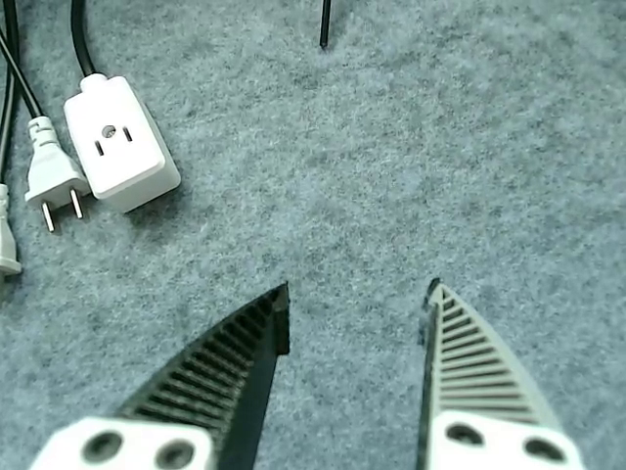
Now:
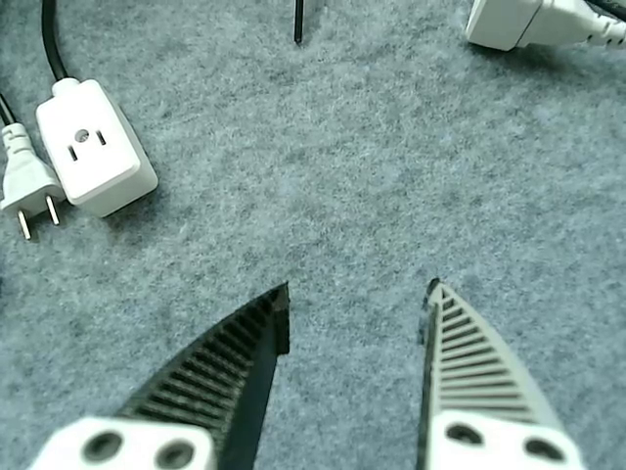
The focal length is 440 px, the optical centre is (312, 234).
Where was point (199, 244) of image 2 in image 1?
[218, 243]
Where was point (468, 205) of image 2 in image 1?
[487, 215]
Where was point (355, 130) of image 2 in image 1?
[377, 136]
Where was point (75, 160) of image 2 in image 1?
[101, 155]
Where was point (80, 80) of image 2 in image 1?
[108, 76]
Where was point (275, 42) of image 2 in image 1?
[300, 46]
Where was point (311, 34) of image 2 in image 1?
[336, 39]
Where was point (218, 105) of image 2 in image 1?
[242, 106]
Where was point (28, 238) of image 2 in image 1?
[52, 230]
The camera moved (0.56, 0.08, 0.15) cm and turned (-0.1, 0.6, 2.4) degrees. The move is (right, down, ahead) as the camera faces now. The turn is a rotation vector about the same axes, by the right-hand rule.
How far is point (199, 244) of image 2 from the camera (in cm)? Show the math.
Match in image 1: (218, 243)
Lens distortion: small
Without the rotation = (218, 243) rotated by (0.1, -0.6, -2.4) degrees = (214, 246)
Parallax in x = 214 − 199 = 15 px
Pixels from centre = 214 − 312 = -98 px
Depth = (focal length × move right − pixels from centre × move ahead) ÷ parallax = (440 × 0.56 − (-98) × 0.15) ÷ 15 = (246.4 − (-14.7)) ÷ 15 = 261.1 ÷ 15 = 17.4 cm
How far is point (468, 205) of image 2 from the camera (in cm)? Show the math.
Match in image 1: (487, 215)
Lens distortion: small
Without the rotation = (487, 215) rotated by (0.1, -0.6, -2.4) degrees = (481, 207)
Parallax in x = 481 − 468 = 13 px
Pixels from centre = 481 − 312 = 169 px
Depth = (focal length × move right − pixels from centre × move ahead) ÷ parallax = (440 × 0.56 − 169 × 0.15) ÷ 13 = (246.4 − 25.35) ÷ 13 = 221.05 ÷ 13 = 17.0 cm
